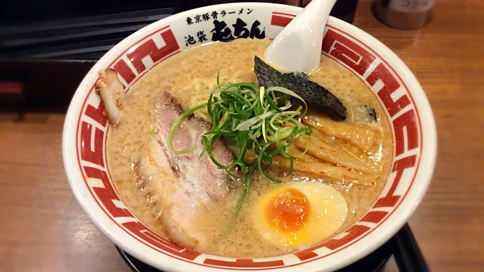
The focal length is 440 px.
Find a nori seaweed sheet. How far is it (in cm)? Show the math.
Location: (301, 88)
Edge pixels: (254, 65), (345, 111)
Apparent span = √((345 - 254)² + (111 - 65)²) = 102 px
Actual span ≈ 6.4 cm
Distance = focal length × actual span / apparent span = 440 × 6.4 / 102 = 27.6 cm
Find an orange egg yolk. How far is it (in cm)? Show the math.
Location: (288, 210)
Edge pixels: (271, 226), (304, 194)
Apparent span = √((304 - 271)² + (226 - 194)²) = 46 px
Actual span ≈ 2.5 cm
Distance = focal length × actual span / apparent span = 440 × 2.5 / 46 = 23.9 cm
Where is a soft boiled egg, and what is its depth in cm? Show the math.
Location: (299, 214)
Edge pixels: (253, 221), (347, 207)
Apparent span = √((347 - 253)² + (221 - 207)²) = 95 px
Actual span ≈ 5.1 cm
Distance = focal length × actual span / apparent span = 440 × 5.1 / 95 = 23.6 cm
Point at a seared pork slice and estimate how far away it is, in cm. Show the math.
Location: (189, 175)
Edge pixels: (170, 95), (195, 248)
Apparent span = √((195 - 170)² + (248 - 95)²) = 155 px
Actual span ≈ 8.8 cm
Distance = focal length × actual span / apparent span = 440 × 8.8 / 155 = 25.0 cm
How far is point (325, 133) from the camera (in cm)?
26.8
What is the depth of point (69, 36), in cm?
32.9
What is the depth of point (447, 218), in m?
0.274
